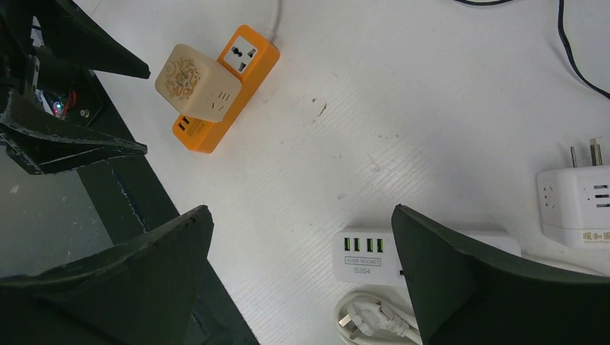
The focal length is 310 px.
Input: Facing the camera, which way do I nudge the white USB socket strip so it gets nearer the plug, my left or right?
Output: right
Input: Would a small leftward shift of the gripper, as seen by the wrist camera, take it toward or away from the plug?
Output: toward
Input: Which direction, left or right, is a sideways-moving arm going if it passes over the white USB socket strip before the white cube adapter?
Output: right
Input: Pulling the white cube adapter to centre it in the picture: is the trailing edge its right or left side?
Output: right
